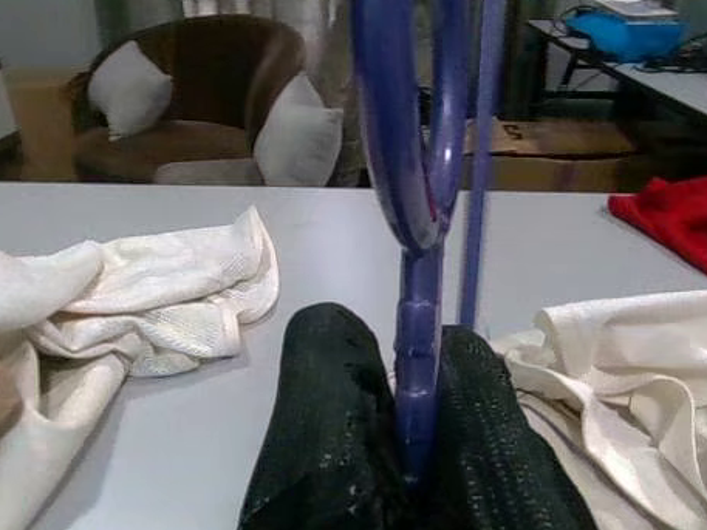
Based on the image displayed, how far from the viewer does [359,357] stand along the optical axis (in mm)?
76

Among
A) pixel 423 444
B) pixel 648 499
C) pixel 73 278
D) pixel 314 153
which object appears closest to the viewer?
pixel 423 444

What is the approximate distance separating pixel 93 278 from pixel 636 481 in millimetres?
373

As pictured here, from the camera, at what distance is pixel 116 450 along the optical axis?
1.029 feet

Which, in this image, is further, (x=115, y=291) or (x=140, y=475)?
(x=115, y=291)

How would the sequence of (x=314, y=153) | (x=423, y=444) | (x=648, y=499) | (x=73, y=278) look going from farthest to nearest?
(x=314, y=153) → (x=73, y=278) → (x=648, y=499) → (x=423, y=444)

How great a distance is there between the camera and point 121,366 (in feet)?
1.217

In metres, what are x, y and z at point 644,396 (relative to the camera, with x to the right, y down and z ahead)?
(0.130, 0.059, 0.284)

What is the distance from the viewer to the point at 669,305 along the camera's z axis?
11.47 inches

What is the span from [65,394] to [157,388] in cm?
5.3

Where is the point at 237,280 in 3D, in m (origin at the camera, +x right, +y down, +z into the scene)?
(-0.089, 0.012, 0.479)

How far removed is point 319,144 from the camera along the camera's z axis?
1.294 m

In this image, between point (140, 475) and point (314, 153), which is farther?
point (314, 153)

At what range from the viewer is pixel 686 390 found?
27.4cm

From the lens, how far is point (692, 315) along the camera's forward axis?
293 millimetres

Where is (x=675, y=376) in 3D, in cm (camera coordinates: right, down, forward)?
(14.5, 5.1, 28.6)

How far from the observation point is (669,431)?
0.883ft

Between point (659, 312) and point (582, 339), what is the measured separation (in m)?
0.037

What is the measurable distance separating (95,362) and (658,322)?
0.299 metres

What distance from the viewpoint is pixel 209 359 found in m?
0.390

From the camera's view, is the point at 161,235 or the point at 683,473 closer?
the point at 683,473
